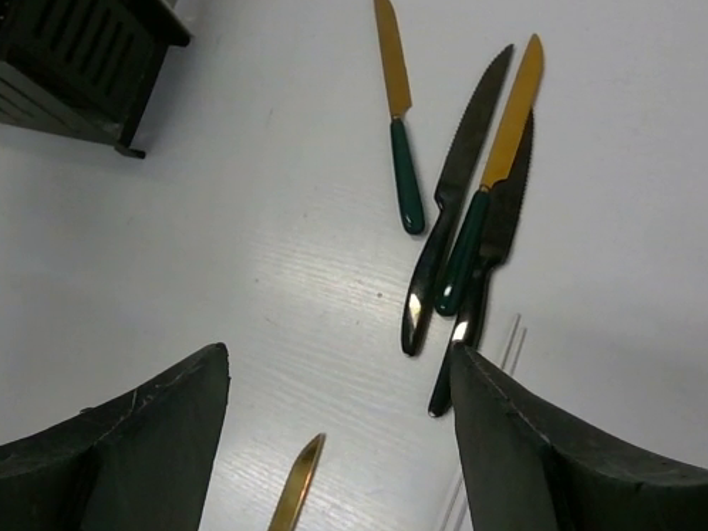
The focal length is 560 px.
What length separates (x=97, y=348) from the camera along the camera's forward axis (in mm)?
404

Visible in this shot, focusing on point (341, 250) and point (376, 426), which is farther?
point (341, 250)

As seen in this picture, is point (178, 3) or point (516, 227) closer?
point (516, 227)

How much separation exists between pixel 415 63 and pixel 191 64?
181 millimetres

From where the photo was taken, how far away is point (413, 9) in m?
0.406

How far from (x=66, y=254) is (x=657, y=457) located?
44.7 cm

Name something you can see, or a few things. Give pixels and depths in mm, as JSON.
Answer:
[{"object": "green handle", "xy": [407, 181], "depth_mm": 362}, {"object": "caddy", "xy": [31, 39], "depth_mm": 333}]

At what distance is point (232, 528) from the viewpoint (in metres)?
0.342

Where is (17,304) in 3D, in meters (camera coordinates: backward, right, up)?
(-0.434, -0.263, -0.031)

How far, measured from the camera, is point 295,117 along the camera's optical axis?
16.10 inches

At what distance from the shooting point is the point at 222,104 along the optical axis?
430 millimetres

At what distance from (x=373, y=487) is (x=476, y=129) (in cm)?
23.4

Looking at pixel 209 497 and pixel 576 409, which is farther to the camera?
pixel 209 497

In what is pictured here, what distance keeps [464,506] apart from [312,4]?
369mm

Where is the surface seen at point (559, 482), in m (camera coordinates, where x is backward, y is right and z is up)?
(-0.066, 0.025, -0.026)

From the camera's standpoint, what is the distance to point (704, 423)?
0.290m

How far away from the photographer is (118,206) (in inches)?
16.99

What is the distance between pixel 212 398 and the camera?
0.434ft
